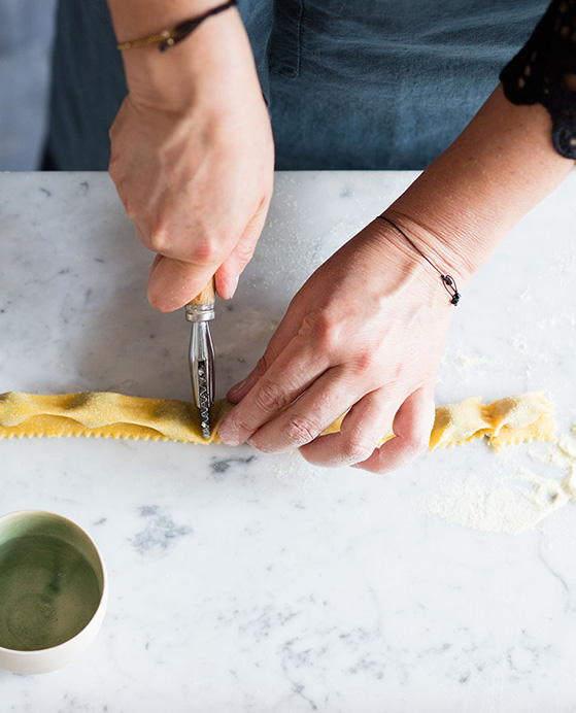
Operator: Pick the nearer of the surface at <6, 449> and the surface at <172, 214>.
Robot: the surface at <172, 214>
Operator: Figure out whether the pastry cutter or the surface at <263, 151> is nearer the camera.
Robot: the surface at <263, 151>
Operator: How far apart, point to point, are the black cord bracelet at <444, 277> and the pastry cutter at <203, 353>?
Robot: 13.6 cm
Operator: The black cord bracelet at <444, 277> is how far from the camera?
Robot: 56.3 cm
Operator: Camera-to-surface at <139, 364> range?
Robot: 59.6 cm
Operator: distance between the surface at <172, 214> and the surface at <263, 151>?
Robot: 5.1 cm
